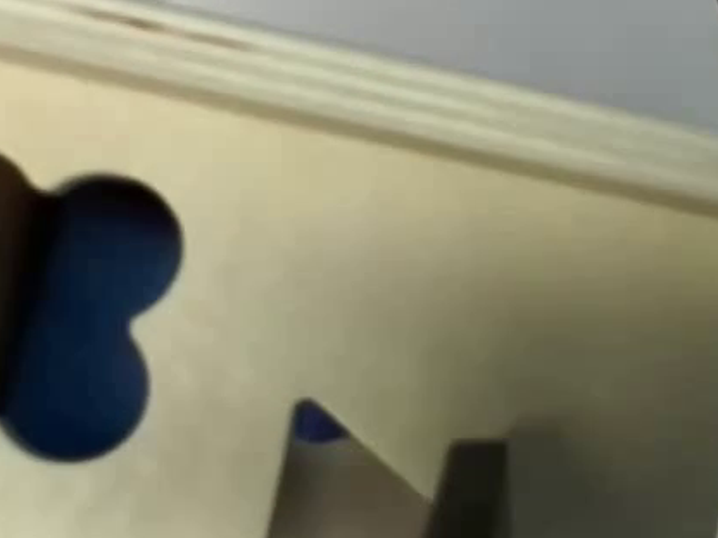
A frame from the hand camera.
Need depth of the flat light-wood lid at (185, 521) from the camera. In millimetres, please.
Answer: Approximately 165 mm.
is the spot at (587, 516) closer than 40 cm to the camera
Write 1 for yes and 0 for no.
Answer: 1
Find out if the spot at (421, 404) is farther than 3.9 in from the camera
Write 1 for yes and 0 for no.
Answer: 1
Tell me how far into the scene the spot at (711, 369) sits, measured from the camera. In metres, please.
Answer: Approximately 0.165 m.
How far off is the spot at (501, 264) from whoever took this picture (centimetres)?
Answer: 16.8 cm.
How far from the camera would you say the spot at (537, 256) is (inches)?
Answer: About 6.6 in.
